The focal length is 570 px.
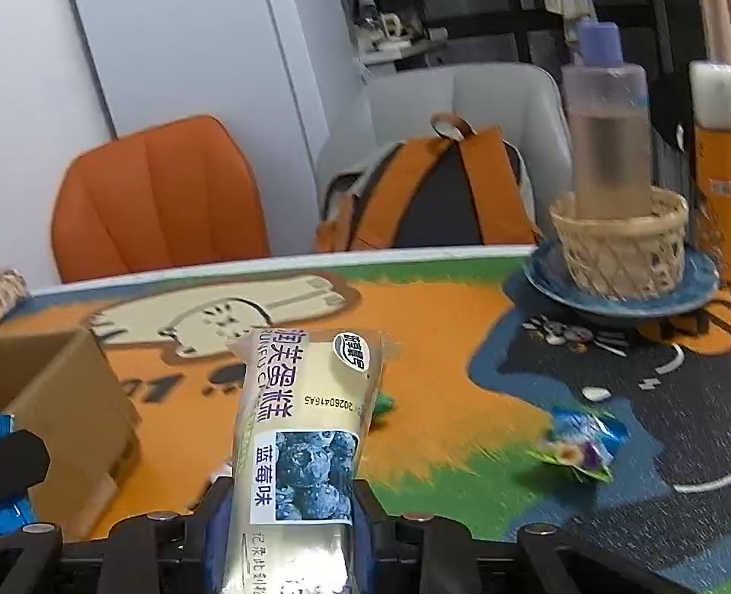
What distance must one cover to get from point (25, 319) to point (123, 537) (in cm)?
72.7

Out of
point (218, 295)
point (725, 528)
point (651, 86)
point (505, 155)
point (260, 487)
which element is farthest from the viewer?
point (651, 86)

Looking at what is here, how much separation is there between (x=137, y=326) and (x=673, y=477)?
1.689 feet

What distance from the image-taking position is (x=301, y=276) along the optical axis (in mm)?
600

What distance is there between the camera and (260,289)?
0.592 m

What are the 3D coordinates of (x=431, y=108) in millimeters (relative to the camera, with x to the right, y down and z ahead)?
(121, -331, 961)

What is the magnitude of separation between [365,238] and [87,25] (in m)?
0.923

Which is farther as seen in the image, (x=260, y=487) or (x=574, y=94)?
(x=574, y=94)

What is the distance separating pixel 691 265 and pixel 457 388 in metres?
0.229

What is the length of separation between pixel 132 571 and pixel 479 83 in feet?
3.172

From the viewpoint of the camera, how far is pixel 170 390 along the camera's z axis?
0.437 m

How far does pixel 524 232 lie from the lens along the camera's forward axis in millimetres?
766

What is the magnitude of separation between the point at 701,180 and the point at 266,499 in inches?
17.42

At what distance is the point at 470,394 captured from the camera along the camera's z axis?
367mm

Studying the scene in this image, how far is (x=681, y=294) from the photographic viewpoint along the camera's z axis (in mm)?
377

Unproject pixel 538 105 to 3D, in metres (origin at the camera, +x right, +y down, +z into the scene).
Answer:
(0.273, -0.299, 0.823)

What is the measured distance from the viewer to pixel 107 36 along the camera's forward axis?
1157mm

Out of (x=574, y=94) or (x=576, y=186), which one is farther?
(x=576, y=186)

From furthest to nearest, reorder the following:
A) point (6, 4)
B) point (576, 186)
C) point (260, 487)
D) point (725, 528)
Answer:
point (6, 4), point (576, 186), point (725, 528), point (260, 487)

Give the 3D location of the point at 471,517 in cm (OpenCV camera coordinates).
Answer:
(5.7, 11.1, 27.3)

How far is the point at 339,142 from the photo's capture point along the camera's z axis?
1.013m

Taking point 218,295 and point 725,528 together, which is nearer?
point 725,528

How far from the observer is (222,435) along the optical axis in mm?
370
